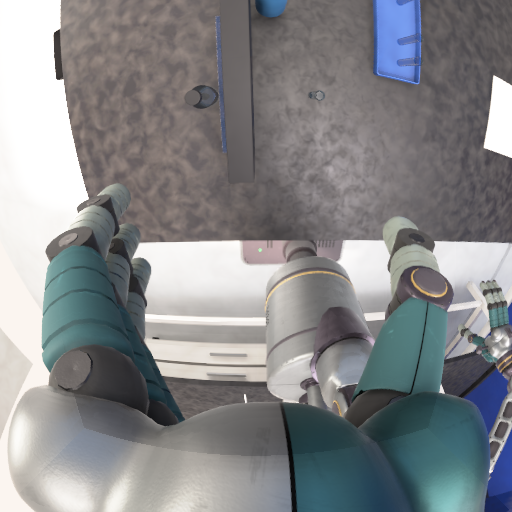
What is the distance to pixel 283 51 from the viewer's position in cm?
50.7

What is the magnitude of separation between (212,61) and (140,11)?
0.28 metres

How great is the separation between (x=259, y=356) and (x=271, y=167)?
6.591 feet

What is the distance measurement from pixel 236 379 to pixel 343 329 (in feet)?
5.99

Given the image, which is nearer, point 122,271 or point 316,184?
point 122,271

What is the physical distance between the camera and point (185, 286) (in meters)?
2.08

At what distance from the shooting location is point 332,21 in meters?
0.44

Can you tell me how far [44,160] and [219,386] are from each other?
2.08 metres

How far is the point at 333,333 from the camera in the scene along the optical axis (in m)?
0.58

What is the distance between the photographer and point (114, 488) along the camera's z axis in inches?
1.05

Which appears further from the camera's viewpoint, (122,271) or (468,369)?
(468,369)

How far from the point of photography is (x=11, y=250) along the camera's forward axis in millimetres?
1897

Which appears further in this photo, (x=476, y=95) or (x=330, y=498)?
(x=476, y=95)

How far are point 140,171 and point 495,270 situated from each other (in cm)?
331.3

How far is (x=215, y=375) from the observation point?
2.12 m

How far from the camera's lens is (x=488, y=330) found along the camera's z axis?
245.6 centimetres

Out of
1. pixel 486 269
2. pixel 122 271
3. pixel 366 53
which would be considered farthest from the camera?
pixel 486 269

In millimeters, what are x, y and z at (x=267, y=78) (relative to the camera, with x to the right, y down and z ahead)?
(30, -466, 554)

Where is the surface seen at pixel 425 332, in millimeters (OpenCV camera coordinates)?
(74, 34, 91)

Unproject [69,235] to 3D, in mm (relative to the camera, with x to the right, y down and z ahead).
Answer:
(-94, -10, 104)

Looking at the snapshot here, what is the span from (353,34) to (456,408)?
78.3 centimetres

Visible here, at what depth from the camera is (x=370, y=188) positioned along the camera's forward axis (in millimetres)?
731

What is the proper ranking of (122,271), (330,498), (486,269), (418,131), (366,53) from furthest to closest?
(486,269), (418,131), (366,53), (122,271), (330,498)
